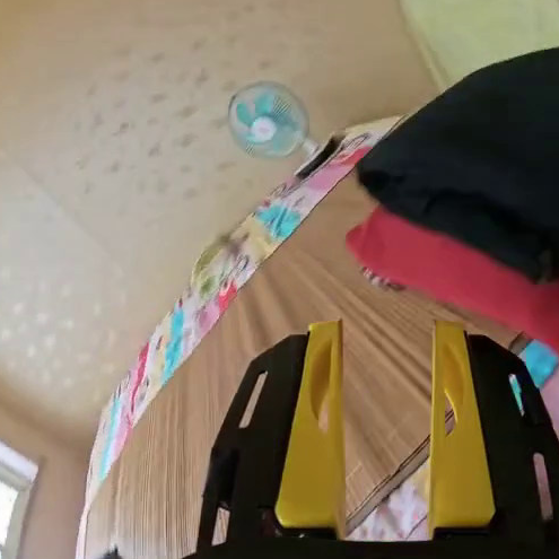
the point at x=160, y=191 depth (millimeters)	1500
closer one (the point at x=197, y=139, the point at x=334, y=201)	point at x=334, y=201
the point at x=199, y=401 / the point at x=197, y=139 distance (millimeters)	1189
